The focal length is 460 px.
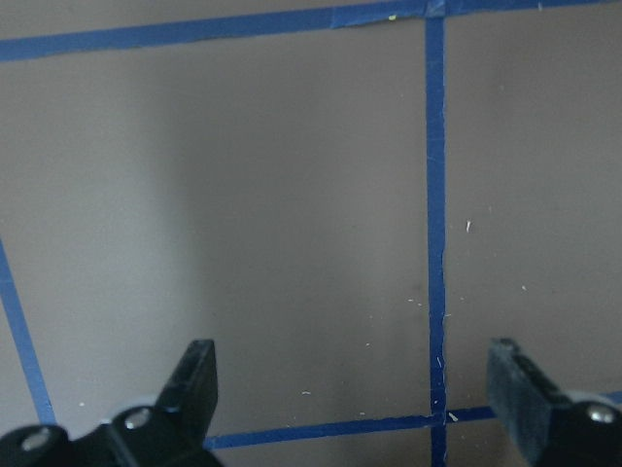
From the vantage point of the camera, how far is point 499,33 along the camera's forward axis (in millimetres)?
224

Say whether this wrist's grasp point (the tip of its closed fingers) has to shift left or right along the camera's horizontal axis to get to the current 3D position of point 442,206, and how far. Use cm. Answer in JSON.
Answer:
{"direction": "right", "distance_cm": 5.6}

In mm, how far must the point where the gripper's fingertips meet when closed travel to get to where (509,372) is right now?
53

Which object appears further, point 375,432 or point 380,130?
point 375,432

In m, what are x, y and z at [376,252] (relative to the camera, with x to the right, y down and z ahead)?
(0.032, 0.011, 0.253)

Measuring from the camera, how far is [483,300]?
26.3 cm

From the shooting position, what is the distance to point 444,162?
240 millimetres

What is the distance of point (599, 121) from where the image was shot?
0.237 meters

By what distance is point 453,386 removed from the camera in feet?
0.913

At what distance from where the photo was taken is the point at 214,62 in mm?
223

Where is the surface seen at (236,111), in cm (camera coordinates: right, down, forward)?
(-4.1, -6.1, 22.9)

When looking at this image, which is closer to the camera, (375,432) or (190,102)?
(190,102)

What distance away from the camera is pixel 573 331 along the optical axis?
0.887 ft

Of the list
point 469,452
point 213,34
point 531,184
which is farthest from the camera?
point 469,452

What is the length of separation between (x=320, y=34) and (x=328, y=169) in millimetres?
66

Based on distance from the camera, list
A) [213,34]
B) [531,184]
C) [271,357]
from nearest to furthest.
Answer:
[213,34], [531,184], [271,357]

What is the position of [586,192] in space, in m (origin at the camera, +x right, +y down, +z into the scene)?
(0.146, -0.022, 0.247)

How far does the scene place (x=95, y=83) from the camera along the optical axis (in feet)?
0.733

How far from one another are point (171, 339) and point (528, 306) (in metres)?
0.208

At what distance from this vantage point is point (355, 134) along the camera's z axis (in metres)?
0.235

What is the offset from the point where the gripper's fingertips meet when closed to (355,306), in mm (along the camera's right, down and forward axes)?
(9, 4, 102)

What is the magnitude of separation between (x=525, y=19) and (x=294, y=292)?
0.183m

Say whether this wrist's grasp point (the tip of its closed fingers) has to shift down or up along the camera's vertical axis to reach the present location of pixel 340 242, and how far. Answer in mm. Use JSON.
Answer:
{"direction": "up", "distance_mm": 33}

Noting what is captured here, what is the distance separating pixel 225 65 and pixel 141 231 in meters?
0.098

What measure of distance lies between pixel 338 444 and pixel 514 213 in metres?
0.176

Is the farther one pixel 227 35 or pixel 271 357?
pixel 271 357

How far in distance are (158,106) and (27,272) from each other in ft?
0.389
